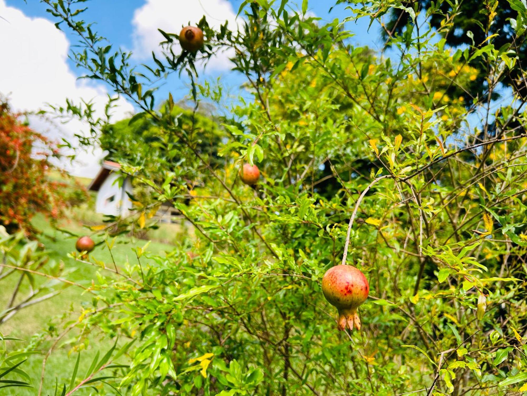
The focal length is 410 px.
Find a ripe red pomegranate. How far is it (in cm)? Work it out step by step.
Position in the image: (345, 293)
Edge pixels: (341, 265), (352, 329)
Size in pixels = √((352 − 341)² + (329 − 265)²) = 65 px
Real size ≈ 8.0 cm
Depth = focal length × real size ÷ size in pixels = 410 × 8.0 ÷ 65 = 50.5 cm
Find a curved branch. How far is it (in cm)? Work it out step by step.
Position in the image: (354, 213)
Edge pixels: (342, 263), (381, 175)
Size in pixels = √((381 − 342)² + (263 − 175)²) = 96 px
Real size ≈ 10.4 cm
Depth = focal length × real size ÷ size in pixels = 410 × 10.4 ÷ 96 = 44.4 cm
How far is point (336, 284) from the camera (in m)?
0.493
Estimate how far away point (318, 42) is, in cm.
71.0
